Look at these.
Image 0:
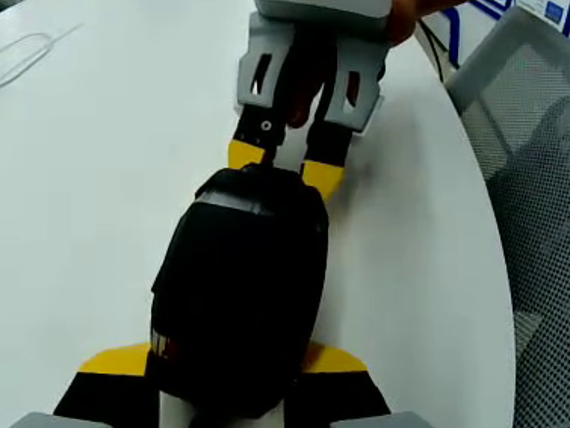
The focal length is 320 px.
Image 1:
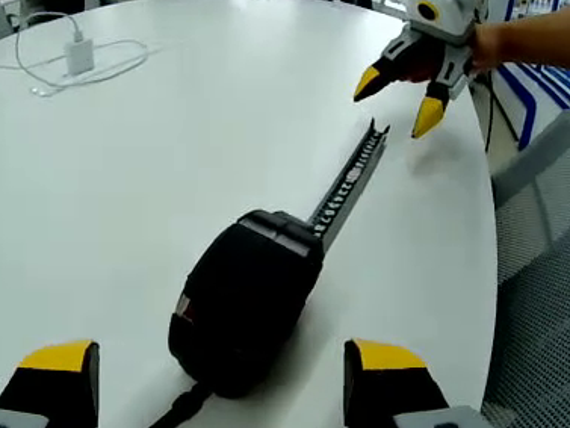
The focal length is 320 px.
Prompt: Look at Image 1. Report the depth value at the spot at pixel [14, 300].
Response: 15.0 centimetres

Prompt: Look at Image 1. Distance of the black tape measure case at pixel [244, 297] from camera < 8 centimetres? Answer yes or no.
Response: no

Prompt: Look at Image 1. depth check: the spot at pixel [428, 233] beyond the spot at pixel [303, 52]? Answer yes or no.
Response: no

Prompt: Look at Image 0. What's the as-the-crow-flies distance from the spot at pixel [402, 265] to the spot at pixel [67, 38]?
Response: 53.7 centimetres

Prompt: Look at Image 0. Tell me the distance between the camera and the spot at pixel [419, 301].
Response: 17.1 centimetres

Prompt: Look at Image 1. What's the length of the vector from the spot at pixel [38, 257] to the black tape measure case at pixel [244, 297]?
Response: 17.3 centimetres

